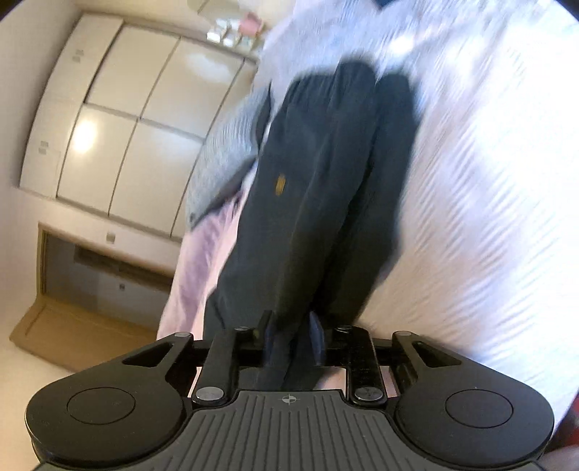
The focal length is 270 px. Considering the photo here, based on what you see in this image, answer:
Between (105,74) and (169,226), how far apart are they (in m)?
1.57

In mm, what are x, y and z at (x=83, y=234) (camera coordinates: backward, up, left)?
(-1730, 136, 1723)

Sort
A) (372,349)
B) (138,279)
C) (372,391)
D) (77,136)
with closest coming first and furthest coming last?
(372,391), (372,349), (77,136), (138,279)

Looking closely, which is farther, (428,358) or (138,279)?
(138,279)

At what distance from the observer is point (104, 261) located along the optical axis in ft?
7.83

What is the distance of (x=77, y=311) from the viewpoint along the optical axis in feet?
6.18

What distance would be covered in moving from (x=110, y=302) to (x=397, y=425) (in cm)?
334.1

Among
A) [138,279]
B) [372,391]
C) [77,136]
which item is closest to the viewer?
[372,391]

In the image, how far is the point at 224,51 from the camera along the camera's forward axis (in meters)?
1.63

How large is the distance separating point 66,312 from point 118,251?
35.11 inches

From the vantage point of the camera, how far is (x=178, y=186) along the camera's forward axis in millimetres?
2069

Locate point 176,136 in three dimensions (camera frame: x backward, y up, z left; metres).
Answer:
(-1.953, 0.957, 0.962)

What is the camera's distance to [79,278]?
2298mm

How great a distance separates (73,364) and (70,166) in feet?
5.32

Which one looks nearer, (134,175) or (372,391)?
(372,391)

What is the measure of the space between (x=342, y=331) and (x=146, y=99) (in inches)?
96.74

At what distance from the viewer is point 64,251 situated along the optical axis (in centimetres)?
212.8

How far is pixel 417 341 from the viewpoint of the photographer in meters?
0.08

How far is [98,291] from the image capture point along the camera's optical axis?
2458 millimetres

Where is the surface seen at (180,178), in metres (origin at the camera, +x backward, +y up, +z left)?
(-2.057, 0.605, 0.923)

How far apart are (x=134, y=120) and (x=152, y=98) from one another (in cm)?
25.0

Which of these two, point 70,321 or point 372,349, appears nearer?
point 372,349

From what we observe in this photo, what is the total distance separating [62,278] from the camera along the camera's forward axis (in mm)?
2186
